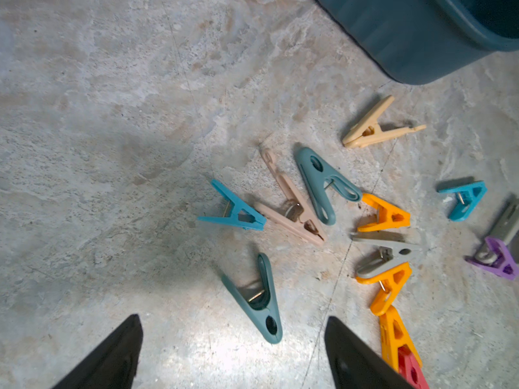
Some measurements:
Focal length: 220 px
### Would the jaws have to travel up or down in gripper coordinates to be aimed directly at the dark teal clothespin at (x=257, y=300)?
down

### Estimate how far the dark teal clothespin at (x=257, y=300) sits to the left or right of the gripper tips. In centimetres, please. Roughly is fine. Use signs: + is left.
-2

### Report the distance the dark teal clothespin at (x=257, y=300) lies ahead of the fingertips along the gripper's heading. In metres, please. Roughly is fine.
0.05

